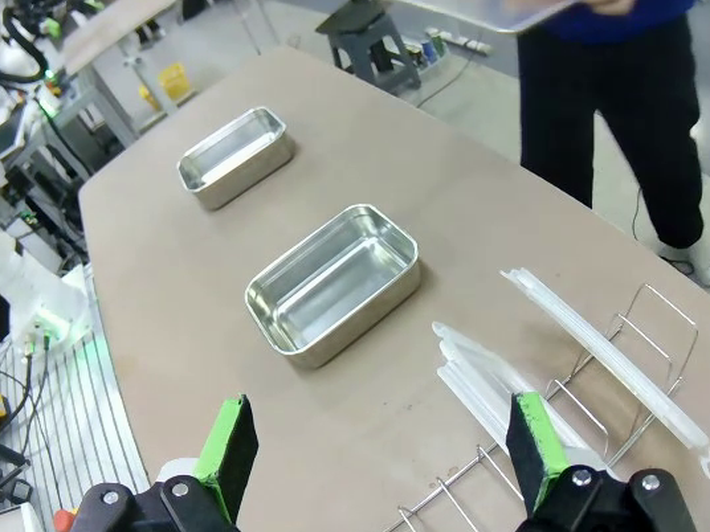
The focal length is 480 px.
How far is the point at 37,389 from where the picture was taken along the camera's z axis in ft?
2.972

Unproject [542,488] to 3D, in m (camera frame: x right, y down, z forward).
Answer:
(0.043, 0.051, 0.097)

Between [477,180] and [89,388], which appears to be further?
[89,388]

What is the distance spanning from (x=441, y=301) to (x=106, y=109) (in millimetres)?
1967

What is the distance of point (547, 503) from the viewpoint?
0.087 meters

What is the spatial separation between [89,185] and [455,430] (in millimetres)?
1194

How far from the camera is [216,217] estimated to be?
79.5cm

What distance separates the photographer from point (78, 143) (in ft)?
7.138

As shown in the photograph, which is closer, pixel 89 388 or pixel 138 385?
pixel 138 385

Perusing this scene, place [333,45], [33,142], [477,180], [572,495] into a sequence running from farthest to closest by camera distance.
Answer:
[333,45] → [33,142] → [477,180] → [572,495]

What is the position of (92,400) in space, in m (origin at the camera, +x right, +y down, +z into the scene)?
(-0.517, 0.268, 0.833)

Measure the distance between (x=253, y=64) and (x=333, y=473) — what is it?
3.382 feet

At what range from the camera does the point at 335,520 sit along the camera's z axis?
1.353 feet

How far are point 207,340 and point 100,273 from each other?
400 millimetres

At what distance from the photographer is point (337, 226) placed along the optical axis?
607mm

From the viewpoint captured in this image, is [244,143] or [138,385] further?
[244,143]

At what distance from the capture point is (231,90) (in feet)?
3.621

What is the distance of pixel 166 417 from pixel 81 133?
218.0 centimetres

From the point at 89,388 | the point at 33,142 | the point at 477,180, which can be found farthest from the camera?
the point at 33,142

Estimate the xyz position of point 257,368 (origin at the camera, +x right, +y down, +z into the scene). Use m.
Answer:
(-0.117, 0.124, 0.565)

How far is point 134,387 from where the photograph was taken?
642 mm

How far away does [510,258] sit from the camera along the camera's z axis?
49.7 cm

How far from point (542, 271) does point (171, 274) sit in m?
0.575
